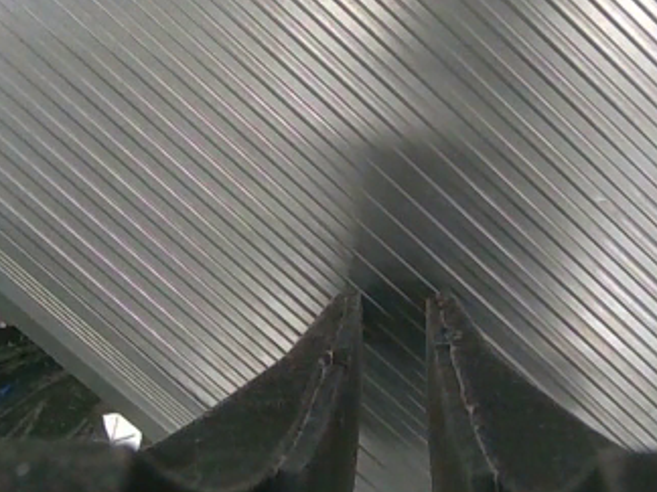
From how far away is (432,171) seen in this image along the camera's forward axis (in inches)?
5.60

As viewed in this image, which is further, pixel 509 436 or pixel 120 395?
pixel 120 395

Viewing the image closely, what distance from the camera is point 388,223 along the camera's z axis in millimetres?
146

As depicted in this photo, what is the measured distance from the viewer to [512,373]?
3.99 inches

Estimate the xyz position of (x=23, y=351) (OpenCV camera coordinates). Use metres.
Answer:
(-0.078, 0.027, 0.212)

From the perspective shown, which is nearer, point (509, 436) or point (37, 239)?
point (509, 436)

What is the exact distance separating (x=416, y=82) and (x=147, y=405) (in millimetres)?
85

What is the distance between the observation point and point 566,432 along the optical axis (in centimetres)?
8.2

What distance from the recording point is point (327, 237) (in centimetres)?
14.9

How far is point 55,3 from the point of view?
5.68 inches

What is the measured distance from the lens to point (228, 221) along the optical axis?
15.2 centimetres

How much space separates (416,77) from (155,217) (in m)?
0.056

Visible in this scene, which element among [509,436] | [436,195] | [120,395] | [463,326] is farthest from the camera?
[120,395]

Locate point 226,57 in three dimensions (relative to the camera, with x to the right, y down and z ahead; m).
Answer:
(-0.018, -0.034, 0.143)

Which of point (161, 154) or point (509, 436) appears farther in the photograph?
point (161, 154)

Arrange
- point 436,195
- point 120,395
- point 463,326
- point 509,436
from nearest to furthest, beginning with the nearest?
point 509,436 → point 463,326 → point 436,195 → point 120,395

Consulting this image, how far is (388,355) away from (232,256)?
3.5 cm

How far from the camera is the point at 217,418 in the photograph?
0.090 metres

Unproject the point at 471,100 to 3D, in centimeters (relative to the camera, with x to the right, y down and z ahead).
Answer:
(2.5, -2.6, 13.7)

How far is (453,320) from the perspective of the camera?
12.6 cm

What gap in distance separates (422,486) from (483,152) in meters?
0.070

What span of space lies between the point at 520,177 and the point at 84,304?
0.290 ft
